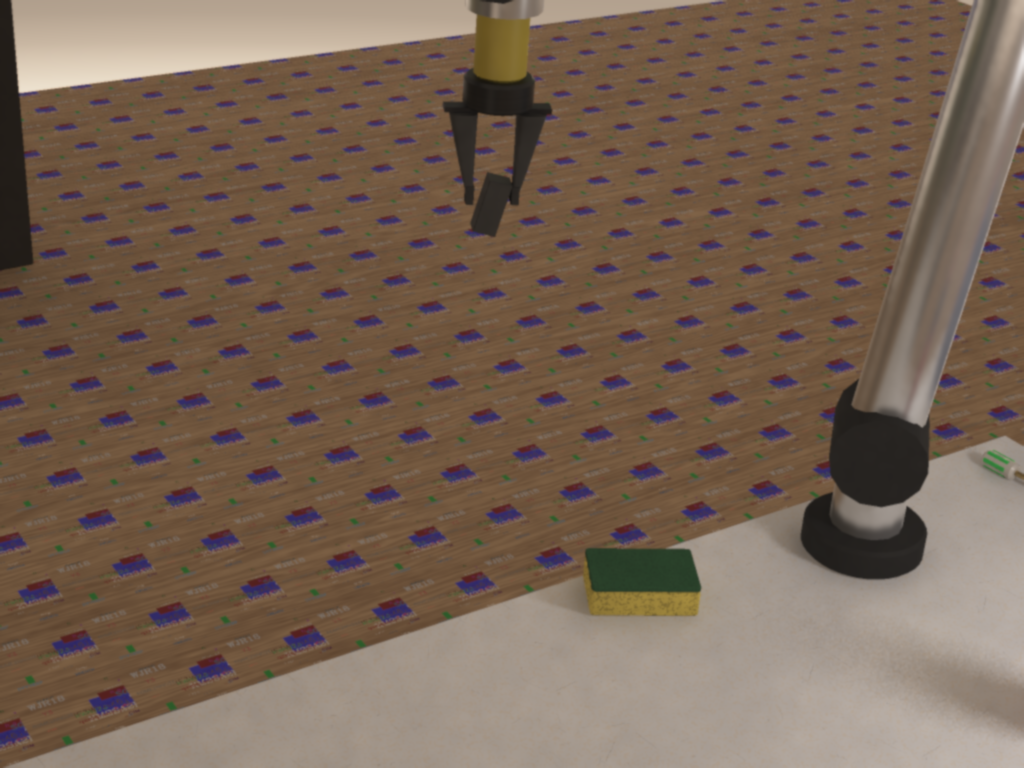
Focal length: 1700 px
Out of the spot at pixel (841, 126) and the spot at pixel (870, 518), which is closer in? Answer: The spot at pixel (870, 518).
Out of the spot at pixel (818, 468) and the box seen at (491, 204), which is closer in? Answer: The box seen at (491, 204).
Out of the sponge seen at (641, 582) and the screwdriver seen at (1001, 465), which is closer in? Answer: The sponge.
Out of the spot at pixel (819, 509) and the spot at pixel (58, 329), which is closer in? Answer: The spot at pixel (819, 509).
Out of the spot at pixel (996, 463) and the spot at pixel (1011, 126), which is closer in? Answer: The spot at pixel (1011, 126).
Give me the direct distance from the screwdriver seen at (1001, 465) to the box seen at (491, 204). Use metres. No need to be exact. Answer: 0.7 meters.
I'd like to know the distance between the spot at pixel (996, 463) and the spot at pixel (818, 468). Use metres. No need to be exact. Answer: 1.7 meters.
